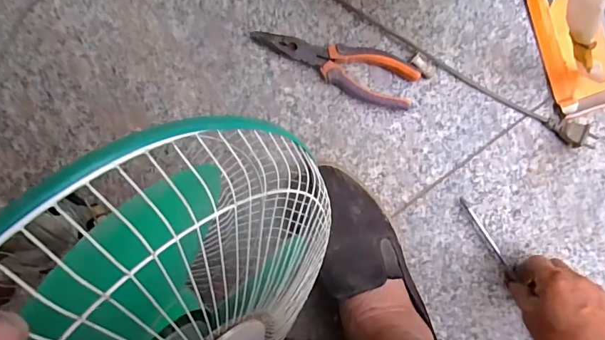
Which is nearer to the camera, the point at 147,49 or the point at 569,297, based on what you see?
the point at 569,297

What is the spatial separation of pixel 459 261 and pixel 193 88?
356 millimetres

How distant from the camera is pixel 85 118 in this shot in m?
0.463

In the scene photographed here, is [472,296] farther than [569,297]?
Yes

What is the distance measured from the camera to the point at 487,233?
1.554ft

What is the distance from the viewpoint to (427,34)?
464 mm

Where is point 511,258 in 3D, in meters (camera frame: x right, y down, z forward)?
(0.240, 0.101, 0.479)

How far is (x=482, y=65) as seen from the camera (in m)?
0.466

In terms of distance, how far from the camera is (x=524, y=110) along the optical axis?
470 mm

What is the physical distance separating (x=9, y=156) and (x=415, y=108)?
1.452 ft

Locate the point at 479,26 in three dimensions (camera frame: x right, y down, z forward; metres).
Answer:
(0.193, -0.155, 0.463)

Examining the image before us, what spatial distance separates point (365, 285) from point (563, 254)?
25.4 cm

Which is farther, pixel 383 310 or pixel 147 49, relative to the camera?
pixel 147 49

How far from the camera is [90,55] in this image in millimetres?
457

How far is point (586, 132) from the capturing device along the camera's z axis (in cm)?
45.6

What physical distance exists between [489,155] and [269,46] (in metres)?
0.271

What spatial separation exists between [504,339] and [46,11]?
0.620m

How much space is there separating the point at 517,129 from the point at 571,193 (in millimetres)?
98

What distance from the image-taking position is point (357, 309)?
396mm

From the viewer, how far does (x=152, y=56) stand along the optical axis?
18.17 inches

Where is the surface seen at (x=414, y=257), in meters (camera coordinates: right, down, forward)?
(0.128, 0.100, 0.480)
